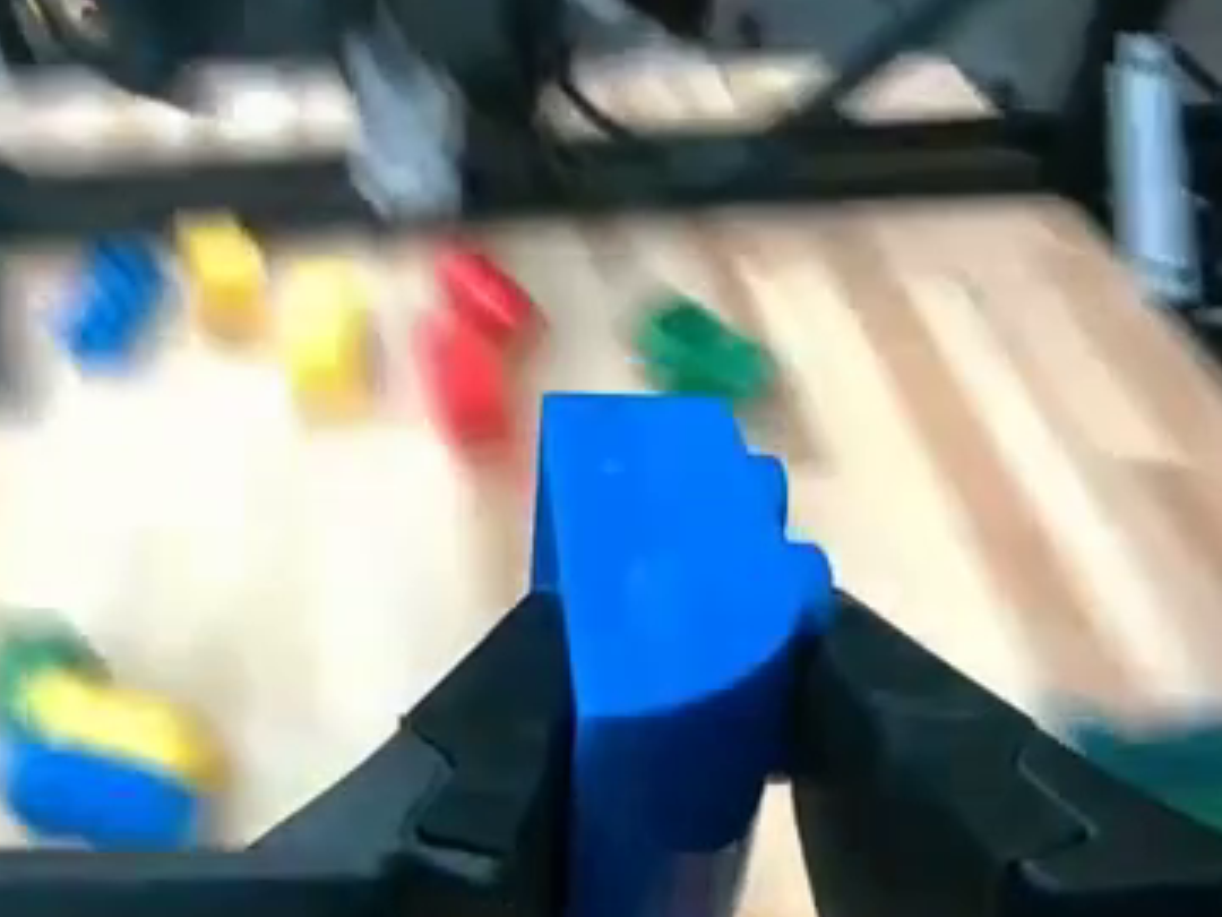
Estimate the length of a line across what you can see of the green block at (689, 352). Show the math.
Physical size: about 7.1 cm
Edges: (642, 320), (757, 399)
Size in pixels = sqrt((757 - 642)^2 + (399 - 320)^2) = 140 px
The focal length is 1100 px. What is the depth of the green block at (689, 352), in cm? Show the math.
Distance from the camera = focal length * physical size / size in pixels = 1100 * 7.1 / 140 = 55.8 cm
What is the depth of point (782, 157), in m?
0.675
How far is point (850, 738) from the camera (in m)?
0.082
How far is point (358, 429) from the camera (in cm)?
52.7
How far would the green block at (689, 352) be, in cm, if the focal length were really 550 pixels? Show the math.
Distance from the camera = focal length * physical size / size in pixels = 550 * 7.1 / 140 = 27.9 cm
